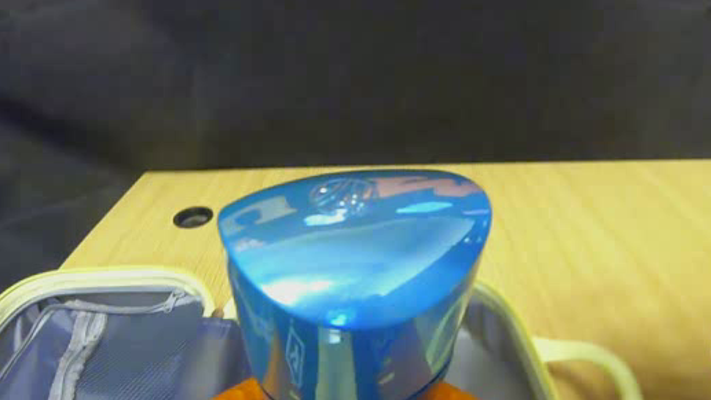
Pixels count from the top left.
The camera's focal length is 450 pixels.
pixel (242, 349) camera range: 30.7 cm
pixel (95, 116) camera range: 59.3 cm
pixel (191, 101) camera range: 58.8 cm
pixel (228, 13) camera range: 50.4 cm
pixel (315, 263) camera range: 7.3 cm
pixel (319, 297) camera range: 6.7 cm
